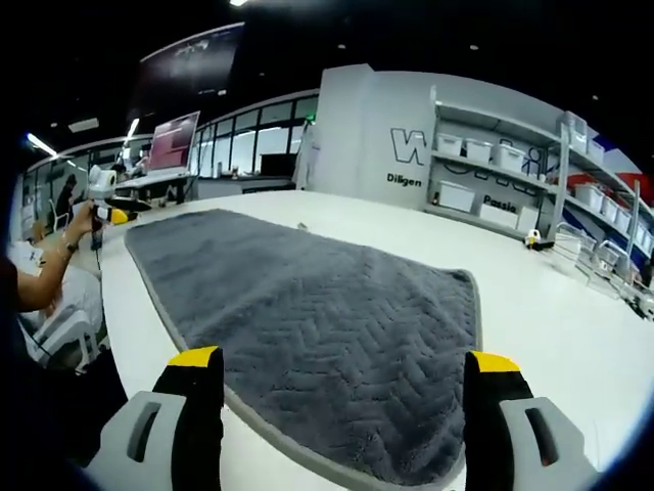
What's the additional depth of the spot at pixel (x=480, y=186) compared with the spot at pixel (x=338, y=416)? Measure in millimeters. 2044 mm
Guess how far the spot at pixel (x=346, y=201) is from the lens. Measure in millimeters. 1021 mm
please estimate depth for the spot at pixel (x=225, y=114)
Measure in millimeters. 4149 mm
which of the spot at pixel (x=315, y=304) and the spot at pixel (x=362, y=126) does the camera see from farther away the spot at pixel (x=362, y=126)
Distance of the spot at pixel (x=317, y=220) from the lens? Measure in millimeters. 585 mm
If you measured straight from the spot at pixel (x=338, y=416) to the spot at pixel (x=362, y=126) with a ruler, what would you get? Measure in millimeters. 3079 mm
